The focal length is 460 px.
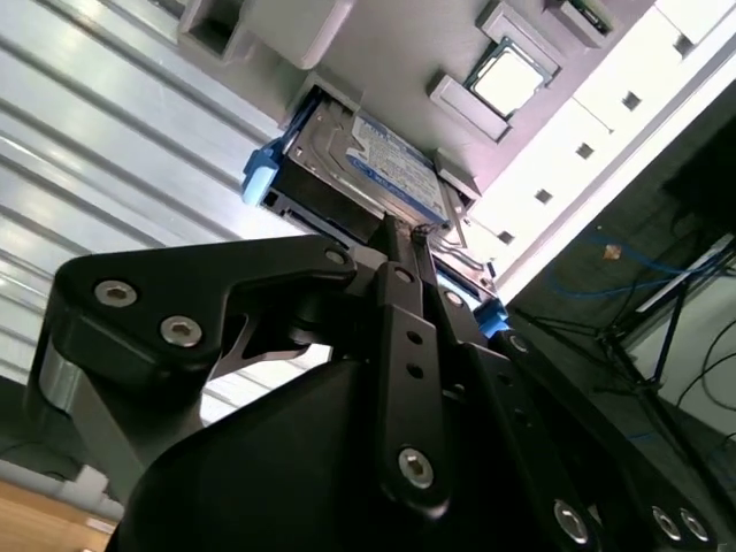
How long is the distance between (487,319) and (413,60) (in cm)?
17.5

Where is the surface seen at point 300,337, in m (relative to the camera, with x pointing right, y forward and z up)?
(-0.016, 0.109, -0.015)

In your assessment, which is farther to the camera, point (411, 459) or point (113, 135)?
point (113, 135)

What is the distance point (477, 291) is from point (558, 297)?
1239mm

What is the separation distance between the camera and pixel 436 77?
0.280m

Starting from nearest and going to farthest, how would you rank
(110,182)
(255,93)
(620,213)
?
1. (255,93)
2. (110,182)
3. (620,213)

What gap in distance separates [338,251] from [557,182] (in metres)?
0.254

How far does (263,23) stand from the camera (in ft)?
0.481

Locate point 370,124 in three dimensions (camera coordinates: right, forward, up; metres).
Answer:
(0.002, 0.268, 0.088)

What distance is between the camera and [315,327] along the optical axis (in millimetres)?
110

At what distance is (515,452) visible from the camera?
0.074 meters

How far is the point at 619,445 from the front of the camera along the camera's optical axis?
95 millimetres

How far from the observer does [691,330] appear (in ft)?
3.943

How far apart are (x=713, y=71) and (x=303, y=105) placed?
25.6 centimetres

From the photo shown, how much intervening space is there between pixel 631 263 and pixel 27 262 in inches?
53.01

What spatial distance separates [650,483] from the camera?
0.285 ft

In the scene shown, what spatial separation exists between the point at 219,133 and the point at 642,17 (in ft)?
0.884

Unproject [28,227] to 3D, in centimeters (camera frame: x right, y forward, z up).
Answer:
(-26.0, 34.6, 3.6)

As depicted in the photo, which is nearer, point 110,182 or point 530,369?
point 530,369

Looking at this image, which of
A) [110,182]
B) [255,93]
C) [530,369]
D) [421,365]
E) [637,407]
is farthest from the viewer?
[637,407]

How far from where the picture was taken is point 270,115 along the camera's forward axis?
0.298 meters

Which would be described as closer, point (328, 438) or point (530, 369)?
point (328, 438)

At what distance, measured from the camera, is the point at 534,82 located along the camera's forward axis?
0.269 metres
